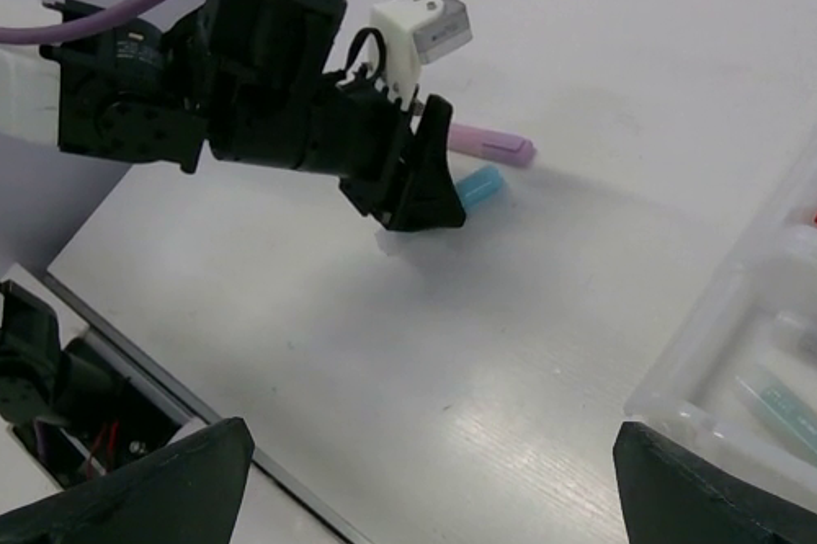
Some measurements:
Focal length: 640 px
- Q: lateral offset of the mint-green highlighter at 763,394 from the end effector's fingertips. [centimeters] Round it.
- 19 centimeters right, roughly.
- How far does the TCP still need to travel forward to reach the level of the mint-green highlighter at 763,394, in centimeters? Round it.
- Estimated 15 centimeters.
